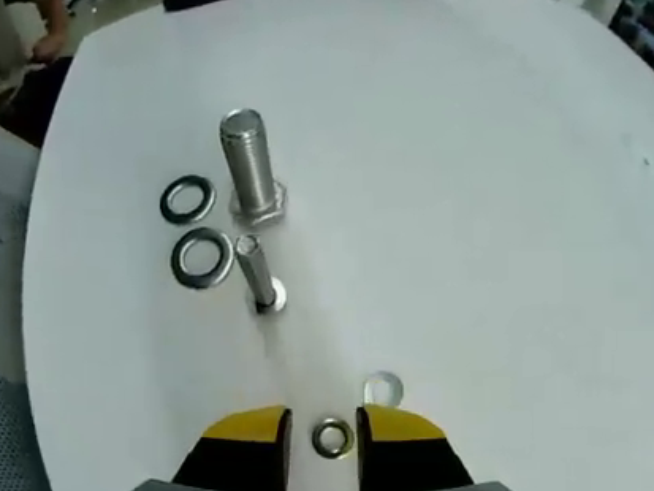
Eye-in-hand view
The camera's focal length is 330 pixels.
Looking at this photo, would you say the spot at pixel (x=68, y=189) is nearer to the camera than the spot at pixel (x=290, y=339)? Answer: no
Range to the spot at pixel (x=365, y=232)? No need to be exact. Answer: 18 centimeters
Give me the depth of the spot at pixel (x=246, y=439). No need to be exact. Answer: 8 centimeters
